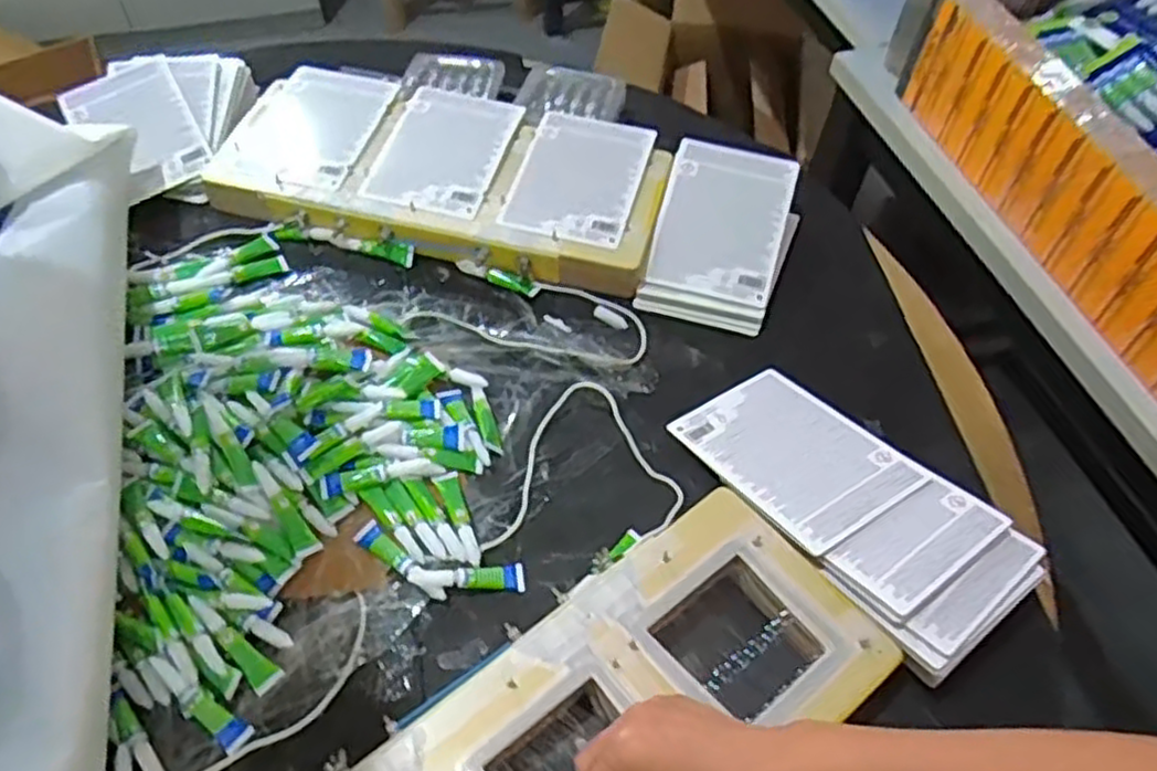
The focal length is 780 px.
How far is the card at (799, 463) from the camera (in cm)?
60.9
